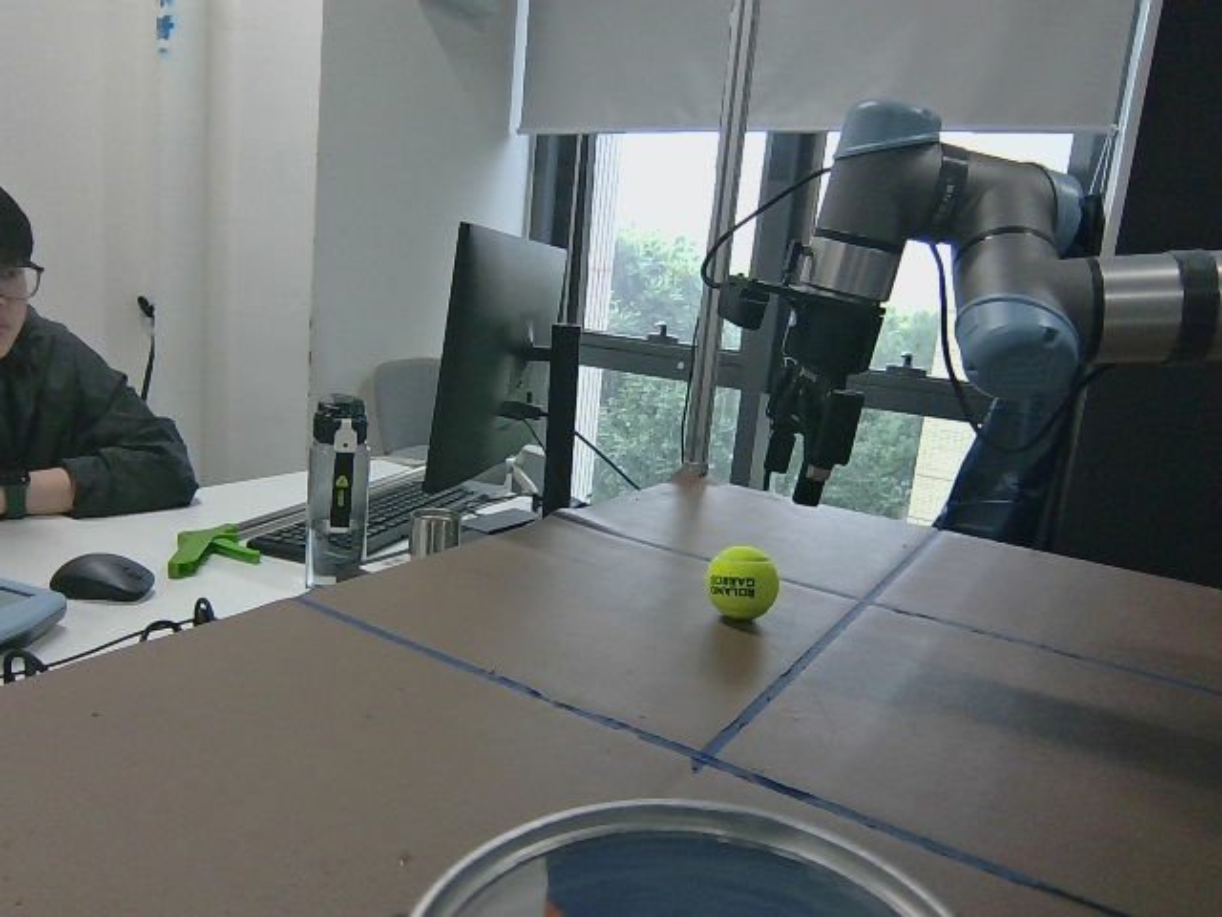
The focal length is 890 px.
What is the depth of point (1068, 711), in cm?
70.1
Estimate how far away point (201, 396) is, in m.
2.504
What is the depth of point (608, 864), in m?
0.461
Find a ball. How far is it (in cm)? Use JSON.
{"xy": [739, 577], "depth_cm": 80.3}
